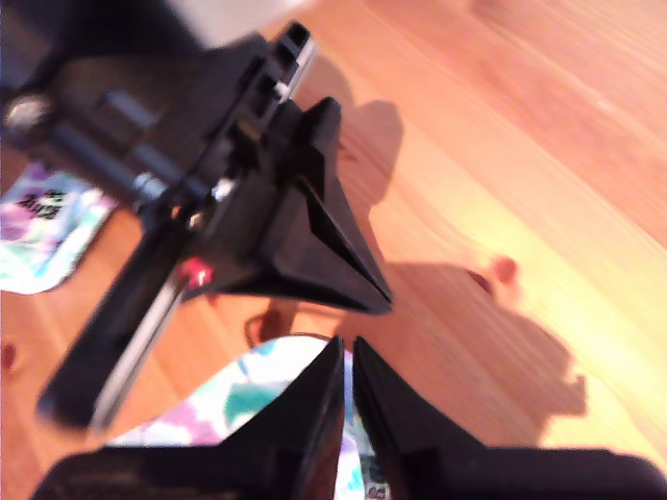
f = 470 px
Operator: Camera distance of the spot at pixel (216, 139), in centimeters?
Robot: 13.4 cm
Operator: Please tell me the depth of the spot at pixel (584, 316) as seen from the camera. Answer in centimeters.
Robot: 27.0 cm
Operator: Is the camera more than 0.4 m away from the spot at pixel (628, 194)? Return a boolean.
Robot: False
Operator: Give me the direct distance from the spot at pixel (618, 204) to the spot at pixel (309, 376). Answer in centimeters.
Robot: 25.9 cm
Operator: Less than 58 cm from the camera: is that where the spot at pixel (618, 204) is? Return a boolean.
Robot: True
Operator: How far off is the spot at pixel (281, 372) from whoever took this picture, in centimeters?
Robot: 26.5 cm
